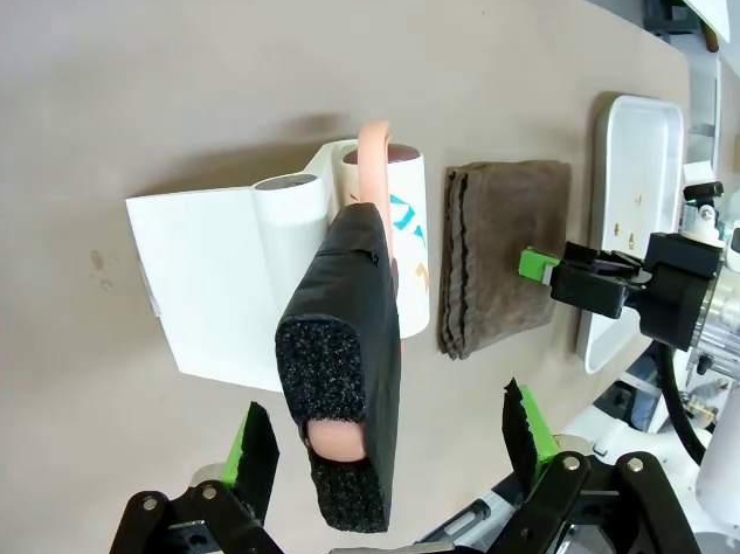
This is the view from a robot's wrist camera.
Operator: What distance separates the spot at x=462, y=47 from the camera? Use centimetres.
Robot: around 27.2 centimetres
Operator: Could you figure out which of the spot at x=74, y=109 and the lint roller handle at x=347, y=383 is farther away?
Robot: the spot at x=74, y=109
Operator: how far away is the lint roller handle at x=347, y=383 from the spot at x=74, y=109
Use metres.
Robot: around 0.181 metres
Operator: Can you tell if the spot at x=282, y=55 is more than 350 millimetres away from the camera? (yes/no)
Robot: no
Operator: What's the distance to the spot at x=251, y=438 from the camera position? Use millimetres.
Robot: around 118 millimetres
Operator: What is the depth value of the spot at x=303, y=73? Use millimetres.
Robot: around 216 millimetres
